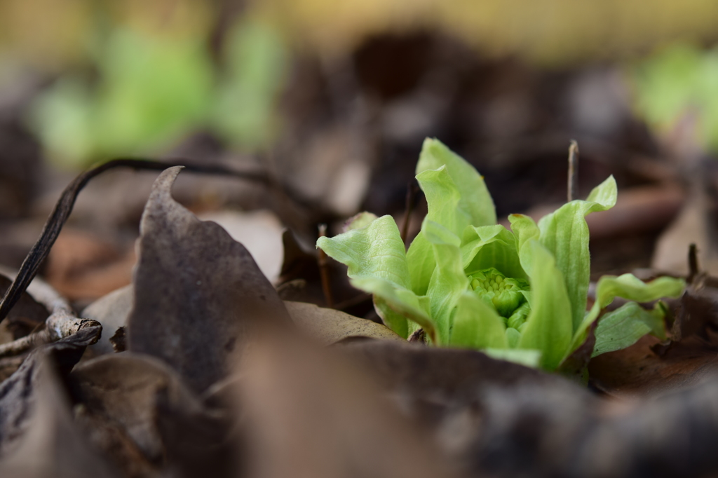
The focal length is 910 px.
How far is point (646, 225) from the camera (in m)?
0.353
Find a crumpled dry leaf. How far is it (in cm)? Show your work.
Location: (193, 291)
Endpoints: (163, 173), (217, 380)
Size in pixels = √((217 − 163)² + (380 − 173)²) = 214 px
Physical size ≈ 4.4 cm
Distance from the camera = focal length × physical size / size in pixels = 910 × 4.4 / 214 = 18.7 cm
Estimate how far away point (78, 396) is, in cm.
18.4
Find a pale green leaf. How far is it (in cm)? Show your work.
Location: (576, 242)
Endpoints: (573, 328), (610, 176)
Size in pixels = √((610 − 573)² + (328 − 176)²) = 156 px
Physical size ≈ 3.4 cm
Distance from the camera = focal length × physical size / size in pixels = 910 × 3.4 / 156 = 19.8 cm
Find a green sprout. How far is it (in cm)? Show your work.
Location: (495, 273)
Endpoints: (320, 239), (664, 314)
Size in pixels = √((664 − 320)² + (314 − 239)²) = 352 px
Physical size ≈ 7.7 cm
Distance from the camera = focal length × physical size / size in pixels = 910 × 7.7 / 352 = 19.9 cm
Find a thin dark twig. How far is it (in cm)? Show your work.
Location: (324, 270)
Endpoints: (320, 224), (329, 308)
Size in pixels = √((329 − 320)² + (308 − 224)²) = 84 px
Physical size ≈ 2.2 cm
Distance from the camera = focal length × physical size / size in pixels = 910 × 2.2 / 84 = 23.8 cm
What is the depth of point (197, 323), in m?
0.184
